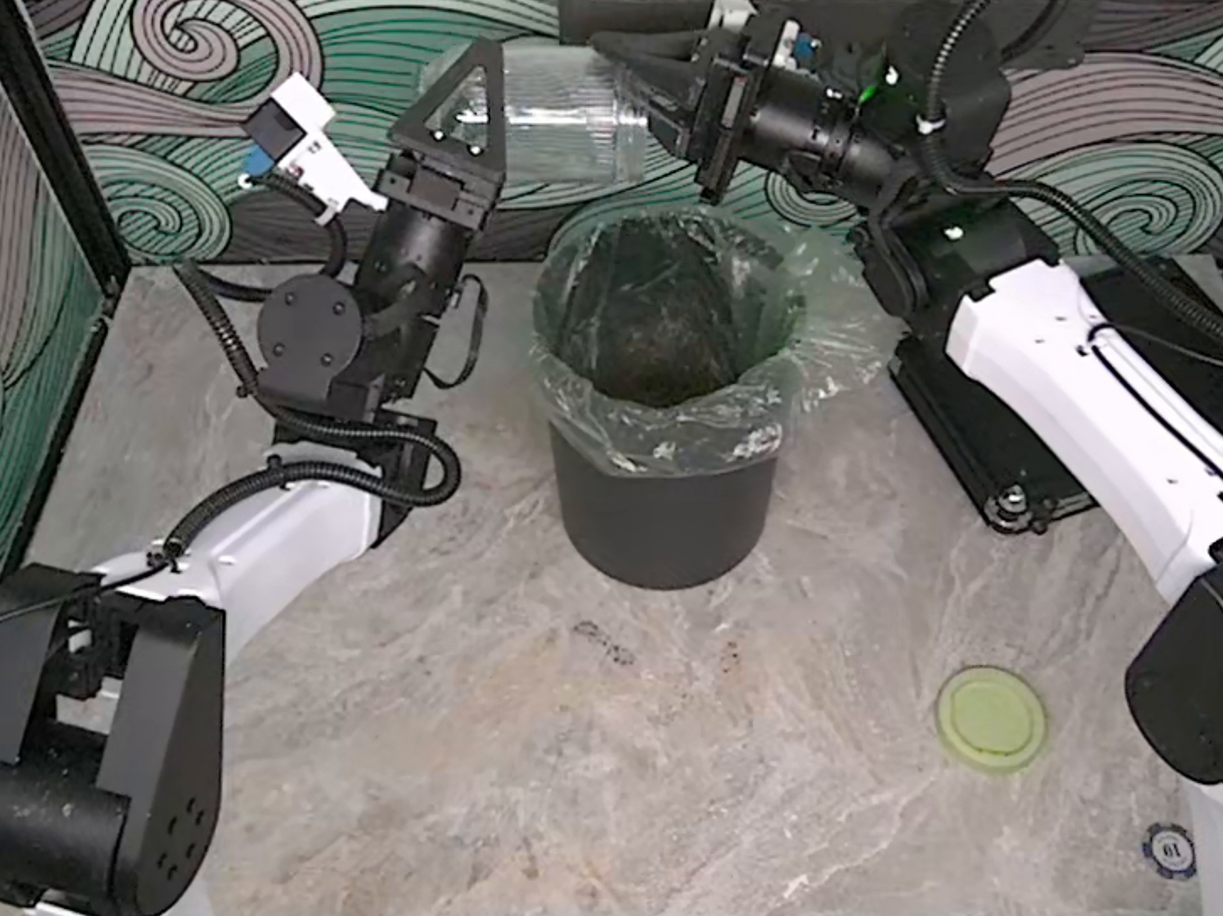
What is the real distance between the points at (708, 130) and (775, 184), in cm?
54.6
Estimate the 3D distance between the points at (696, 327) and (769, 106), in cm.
35.5
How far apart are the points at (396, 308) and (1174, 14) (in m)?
0.777
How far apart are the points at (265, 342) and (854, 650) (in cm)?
54.9
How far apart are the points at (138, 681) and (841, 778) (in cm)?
57.4
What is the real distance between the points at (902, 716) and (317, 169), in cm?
58.5
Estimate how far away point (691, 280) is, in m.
0.964
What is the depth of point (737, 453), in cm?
81.1
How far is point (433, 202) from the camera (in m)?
0.670
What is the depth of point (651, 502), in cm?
105.3
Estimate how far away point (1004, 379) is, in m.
0.624
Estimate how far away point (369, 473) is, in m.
0.661
